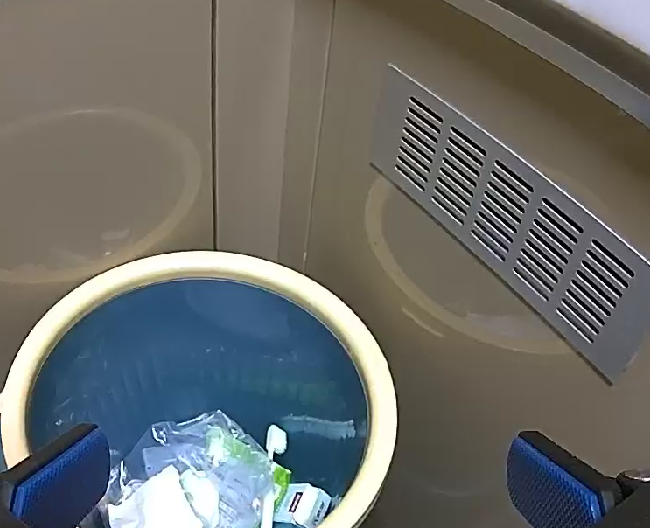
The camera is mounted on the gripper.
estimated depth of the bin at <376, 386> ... 0.469 m.
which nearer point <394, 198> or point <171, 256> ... Point <394, 198>.
